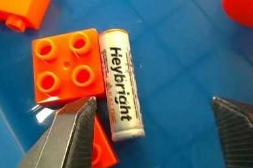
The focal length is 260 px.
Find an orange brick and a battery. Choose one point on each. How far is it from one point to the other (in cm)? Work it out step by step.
Orange brick: pixel (67, 66), depth ≈ 12.4 cm
Battery: pixel (121, 84), depth ≈ 12.2 cm
Gap across the image ≈ 2.7 cm
Depth gap = 12.4 − 12.2 = 0.2 cm
Total distance = √(gap across the image² + depth gap²) = √(2.7² + 0.2²) = 2.7 cm
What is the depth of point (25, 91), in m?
0.13
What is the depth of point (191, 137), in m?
0.12
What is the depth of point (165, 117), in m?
0.12
